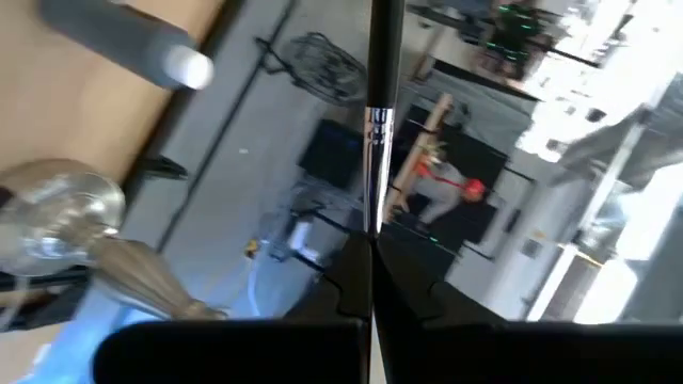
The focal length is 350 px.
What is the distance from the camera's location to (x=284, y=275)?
371.6 cm

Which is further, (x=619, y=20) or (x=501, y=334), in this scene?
(x=619, y=20)

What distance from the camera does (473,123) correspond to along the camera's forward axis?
332.3 cm

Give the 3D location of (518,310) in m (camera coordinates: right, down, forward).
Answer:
(1.722, 1.170, 3.329)

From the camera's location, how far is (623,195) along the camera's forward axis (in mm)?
3033

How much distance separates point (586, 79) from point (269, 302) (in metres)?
3.86

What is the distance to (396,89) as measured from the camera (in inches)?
3.55

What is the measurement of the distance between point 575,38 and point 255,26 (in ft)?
9.66

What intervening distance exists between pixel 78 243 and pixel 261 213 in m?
2.50

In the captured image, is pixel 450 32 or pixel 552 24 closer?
pixel 552 24

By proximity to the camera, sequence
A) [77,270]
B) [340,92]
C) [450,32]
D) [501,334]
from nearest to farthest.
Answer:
[501,334] < [77,270] < [340,92] < [450,32]

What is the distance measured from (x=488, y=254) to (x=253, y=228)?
2.23m

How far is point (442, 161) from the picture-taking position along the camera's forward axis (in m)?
3.17

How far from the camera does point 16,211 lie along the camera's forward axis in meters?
0.32

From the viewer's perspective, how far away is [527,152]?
3.25 m

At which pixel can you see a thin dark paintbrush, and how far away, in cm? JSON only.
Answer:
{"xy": [375, 117], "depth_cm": 9.1}

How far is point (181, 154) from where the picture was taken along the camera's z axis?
5.654 feet

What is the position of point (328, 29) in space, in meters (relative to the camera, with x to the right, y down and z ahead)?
(-0.080, -1.098, 2.362)
